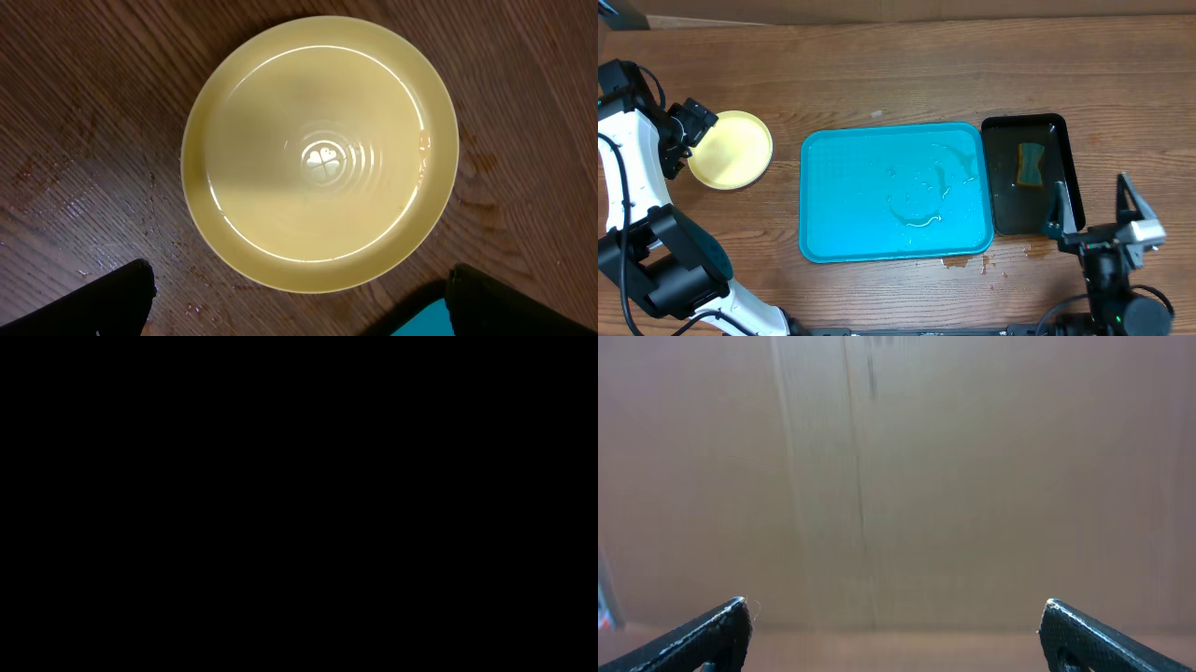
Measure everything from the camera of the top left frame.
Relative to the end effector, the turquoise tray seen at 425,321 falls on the right.
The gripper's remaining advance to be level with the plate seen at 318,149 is 13.4 cm.
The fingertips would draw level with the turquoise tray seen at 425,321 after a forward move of 11.7 cm.
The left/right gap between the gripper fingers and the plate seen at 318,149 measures 1.4 cm to the right.
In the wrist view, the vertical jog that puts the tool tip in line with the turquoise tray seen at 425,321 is 17.7 cm down.
